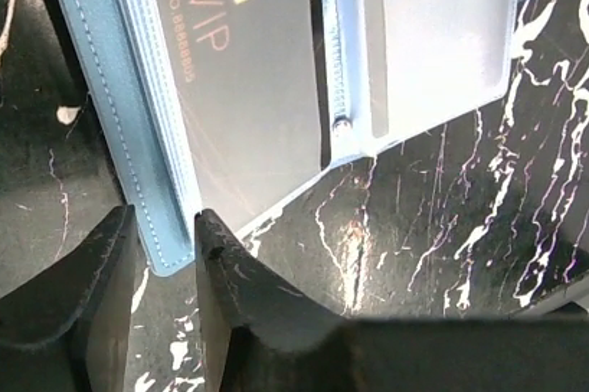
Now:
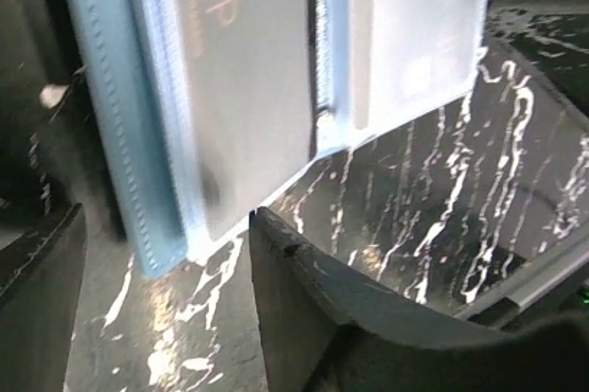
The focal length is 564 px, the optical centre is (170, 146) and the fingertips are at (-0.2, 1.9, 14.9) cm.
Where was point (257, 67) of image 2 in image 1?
[256, 85]
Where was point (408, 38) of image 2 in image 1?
[428, 48]
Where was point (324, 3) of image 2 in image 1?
[332, 20]
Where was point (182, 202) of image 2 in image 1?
[184, 208]
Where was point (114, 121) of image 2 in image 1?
[119, 139]
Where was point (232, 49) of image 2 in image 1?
[226, 72]
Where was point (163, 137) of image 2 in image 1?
[163, 152]
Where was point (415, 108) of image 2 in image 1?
[441, 115]
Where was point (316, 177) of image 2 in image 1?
[336, 183]
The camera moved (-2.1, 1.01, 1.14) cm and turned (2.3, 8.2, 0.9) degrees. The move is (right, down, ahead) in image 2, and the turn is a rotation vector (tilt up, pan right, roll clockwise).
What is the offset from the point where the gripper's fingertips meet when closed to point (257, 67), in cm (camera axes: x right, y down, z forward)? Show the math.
Same point in image 1: (256, 85)
Lens distortion: small
With the camera's turn undone = (256, 85) rotated by (-2.3, -8.2, -0.9) degrees = (174, 108)
Disparity in x = 174 - 257 = -83 px
Pixels from centre = 174 - 170 = 4 px
Depth = (focal length × move right - pixels from centre × move ahead) / disparity = (564 × (-2.1) - 4 × 1.14) / (-83) = (-1184.4 - 4.56) / (-83) = -1188.96 / (-83) = 14.3 cm
Right of the camera = (x - centre x) × depth / focal length = (257 - 170) × 14.3 / 564 = 2.2 cm
Down from the camera = (y - centre y) × depth / focal length = (67 - 146) × 14.3 / 564 = -2.0 cm
From the fingertips = (right, down, depth) - fingertips = (2.2, -2.0, 14.3) - (-0.2, 1.9, 14.9) = (2.4, -3.9, -0.6) cm
Between the fingers? no
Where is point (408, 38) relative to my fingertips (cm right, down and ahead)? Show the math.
Same point in image 1: (428, 48)
Lens distortion: small
With the camera's turn undone = (428, 48) rotated by (-2.3, -8.2, -0.9) degrees = (333, 72)
Disparity in x = 333 - 408 = -75 px
Pixels from centre = 333 - 170 = 163 px
Depth = (focal length × move right - pixels from centre × move ahead) / disparity = (564 × (-2.1) - 163 × 1.14) / (-75) = (-1184.4 - 185.82) / (-75) = -1370.22 / (-75) = 18.3 cm
Right of the camera = (x - centre x) × depth / focal length = (408 - 170) × 18.3 / 564 = 7.7 cm
Down from the camera = (y - centre y) × depth / focal length = (38 - 146) × 18.3 / 564 = -3.5 cm
From the fingertips = (right, down, depth) - fingertips = (7.7, -3.5, 18.3) - (-0.2, 1.9, 14.9) = (7.9, -5.4, 3.4) cm
Between the fingers? no
